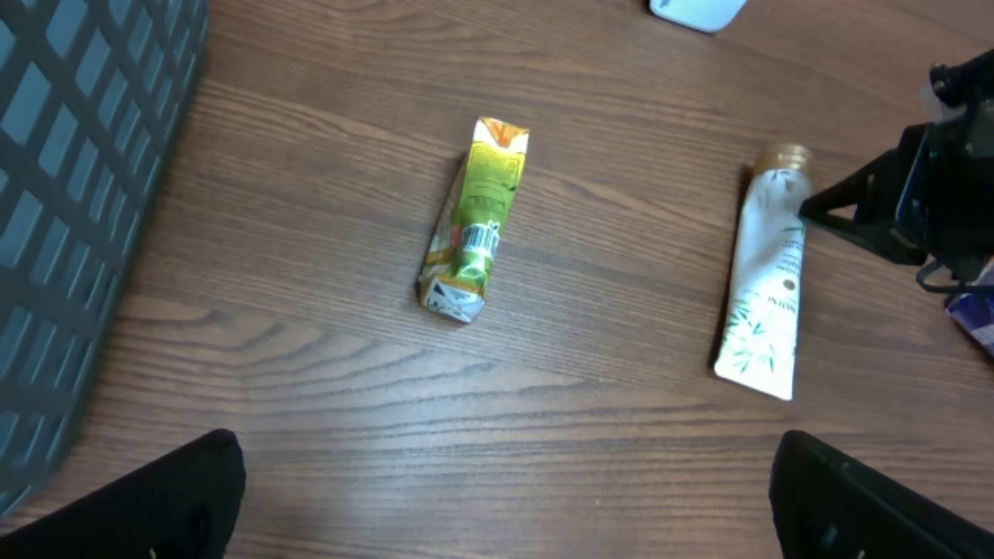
How far in front of the tool tip does the green packet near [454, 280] sit along the approach axis, ignoring sideways offset? Answer in centimeters. Just the number. 20.7
Is the white tube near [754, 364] left or right of the robot hand? right
How far is the green packet laterally from where the fingertips are? Answer in centimeters. Just the number. Positive means right. -2.7
How far does the arm still need to advance before the fingertips are even with the white tube? Answer in centimeters. Just the number. 25.1
